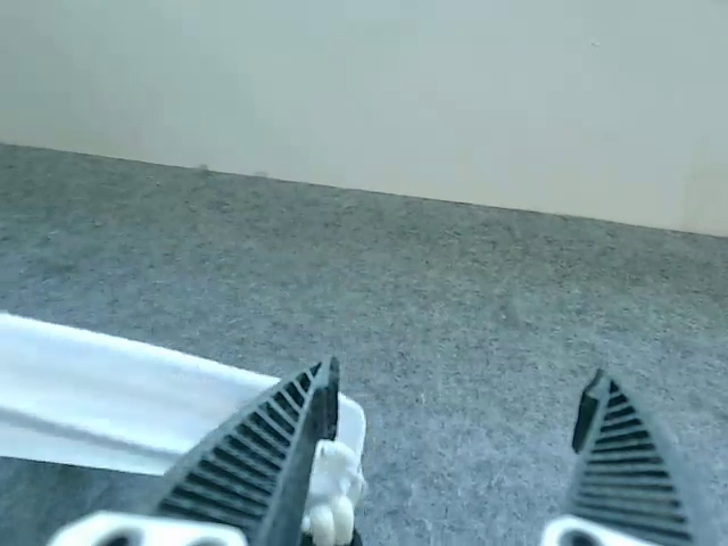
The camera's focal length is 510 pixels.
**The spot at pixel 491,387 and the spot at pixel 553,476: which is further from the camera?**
The spot at pixel 491,387 is further.

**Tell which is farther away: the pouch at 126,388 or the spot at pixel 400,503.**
Looks like the spot at pixel 400,503.

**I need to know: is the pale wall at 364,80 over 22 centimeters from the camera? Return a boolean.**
True

